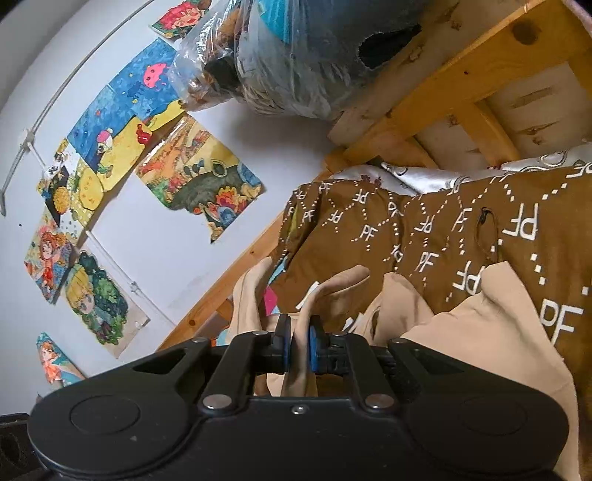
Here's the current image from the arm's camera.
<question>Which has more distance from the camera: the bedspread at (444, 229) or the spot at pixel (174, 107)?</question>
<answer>The spot at pixel (174, 107).</answer>
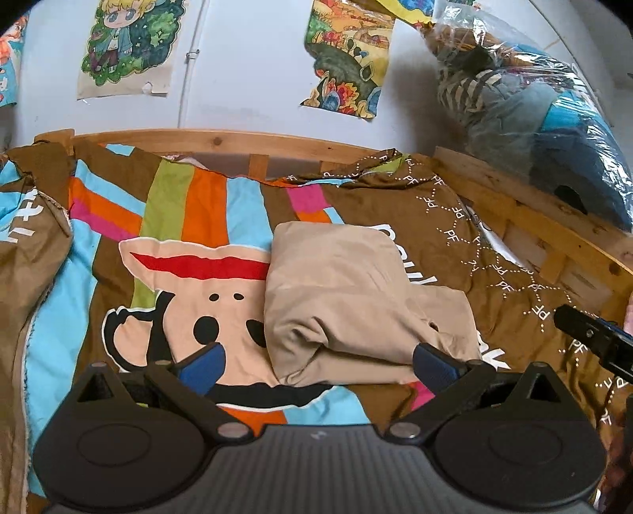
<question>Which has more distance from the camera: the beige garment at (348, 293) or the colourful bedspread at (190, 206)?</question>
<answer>The colourful bedspread.</answer>
